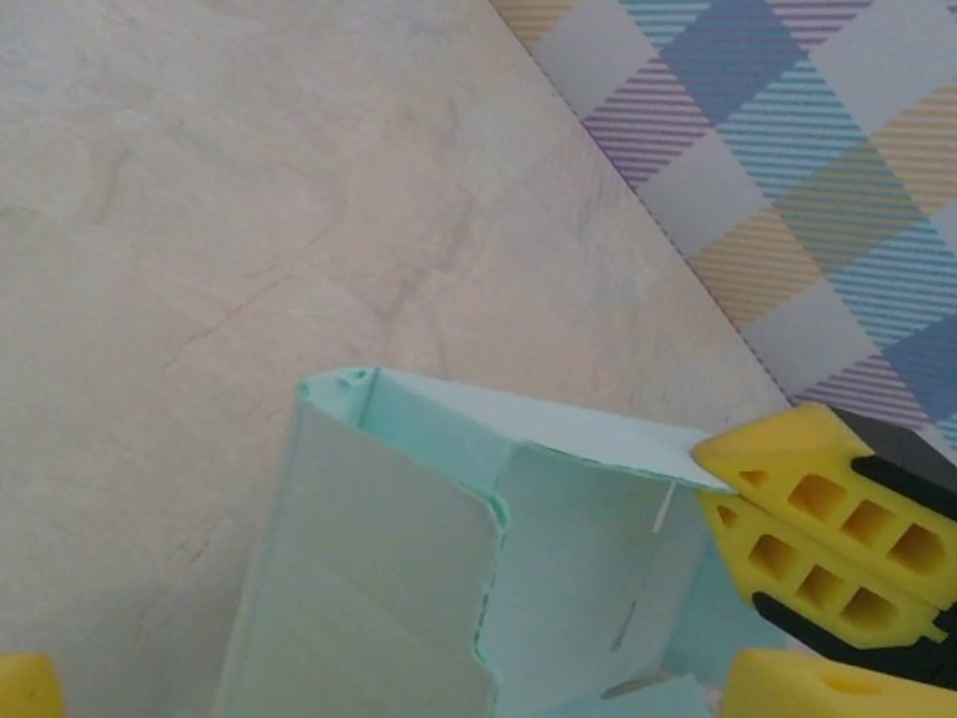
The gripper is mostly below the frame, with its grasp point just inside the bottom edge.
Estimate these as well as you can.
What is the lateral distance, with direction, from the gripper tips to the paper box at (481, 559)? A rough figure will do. Maybe 1 cm to the right.
